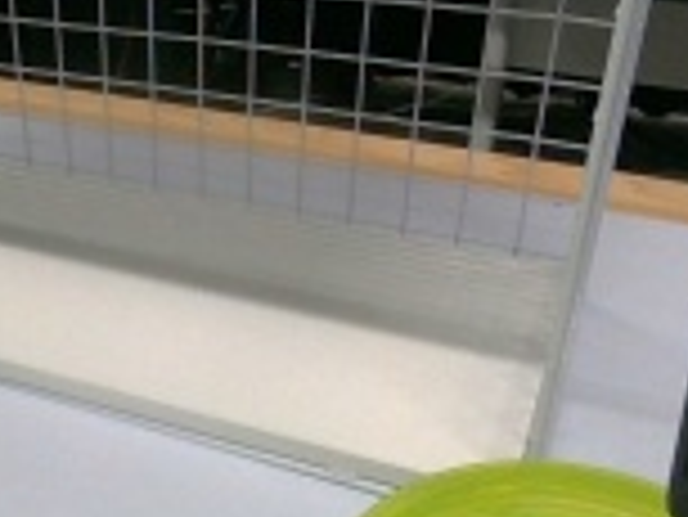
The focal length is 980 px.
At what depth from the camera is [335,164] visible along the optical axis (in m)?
0.556

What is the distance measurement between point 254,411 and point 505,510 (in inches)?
4.83

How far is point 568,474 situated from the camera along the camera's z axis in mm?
256

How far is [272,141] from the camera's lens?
0.576 meters

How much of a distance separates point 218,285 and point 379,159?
181 millimetres

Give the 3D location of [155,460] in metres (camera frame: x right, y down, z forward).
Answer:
(-0.067, 0.072, 0.337)

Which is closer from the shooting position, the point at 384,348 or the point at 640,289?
the point at 384,348

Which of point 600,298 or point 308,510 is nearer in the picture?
point 308,510

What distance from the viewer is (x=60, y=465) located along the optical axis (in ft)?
1.088

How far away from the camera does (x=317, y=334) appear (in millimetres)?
388

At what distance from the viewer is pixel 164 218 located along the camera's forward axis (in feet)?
1.524

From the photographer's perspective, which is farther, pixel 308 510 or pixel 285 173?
pixel 285 173

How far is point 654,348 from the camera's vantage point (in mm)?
418

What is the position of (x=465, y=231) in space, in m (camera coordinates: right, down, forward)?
(0.056, -0.013, 0.491)

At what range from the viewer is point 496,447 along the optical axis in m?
0.337

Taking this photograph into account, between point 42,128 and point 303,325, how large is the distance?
26.4cm

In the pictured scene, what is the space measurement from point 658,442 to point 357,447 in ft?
0.366

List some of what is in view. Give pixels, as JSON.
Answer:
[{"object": "white wire rack", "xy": [146, 42]}]
